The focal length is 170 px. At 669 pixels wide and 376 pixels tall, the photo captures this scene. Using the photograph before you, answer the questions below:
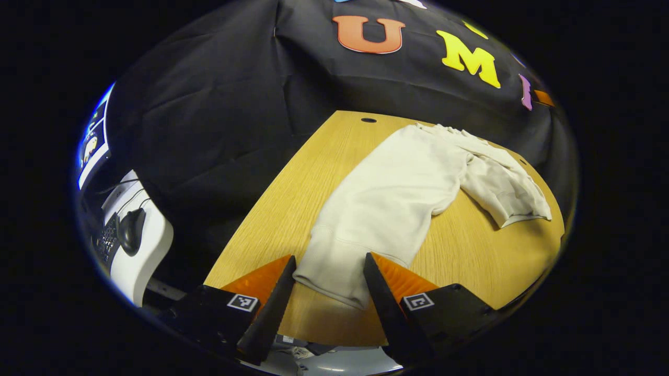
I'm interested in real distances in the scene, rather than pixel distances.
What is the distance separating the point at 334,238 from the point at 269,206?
0.317 ft

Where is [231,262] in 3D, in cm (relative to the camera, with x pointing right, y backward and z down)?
(-10.4, -13.2, 8.2)

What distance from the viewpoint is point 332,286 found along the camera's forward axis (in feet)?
0.391

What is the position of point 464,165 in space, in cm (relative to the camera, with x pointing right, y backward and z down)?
(24.7, -24.1, -5.7)

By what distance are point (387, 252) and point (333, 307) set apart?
0.076 meters

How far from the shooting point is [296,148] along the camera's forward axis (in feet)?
2.472

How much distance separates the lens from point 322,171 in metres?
0.257

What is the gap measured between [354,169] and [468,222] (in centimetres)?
19.0

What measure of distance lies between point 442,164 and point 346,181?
19.4 cm

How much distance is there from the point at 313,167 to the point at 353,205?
0.378ft

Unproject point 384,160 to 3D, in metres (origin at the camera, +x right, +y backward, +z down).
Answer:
(0.084, -0.265, -0.061)

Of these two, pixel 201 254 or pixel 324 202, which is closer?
pixel 324 202

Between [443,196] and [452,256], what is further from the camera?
[443,196]

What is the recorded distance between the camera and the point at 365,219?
0.570 feet

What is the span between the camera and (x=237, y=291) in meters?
0.072

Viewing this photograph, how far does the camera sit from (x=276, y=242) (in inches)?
6.20

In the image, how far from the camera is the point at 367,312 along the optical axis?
0.332 ft

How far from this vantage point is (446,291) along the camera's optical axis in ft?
0.202

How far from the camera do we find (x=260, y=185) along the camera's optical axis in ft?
2.331

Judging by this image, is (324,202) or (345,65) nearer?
(324,202)

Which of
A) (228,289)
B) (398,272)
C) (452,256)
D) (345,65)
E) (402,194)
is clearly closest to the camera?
(228,289)

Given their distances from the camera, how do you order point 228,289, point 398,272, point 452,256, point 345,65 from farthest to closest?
point 345,65
point 452,256
point 398,272
point 228,289

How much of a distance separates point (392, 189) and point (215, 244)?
2.758 feet
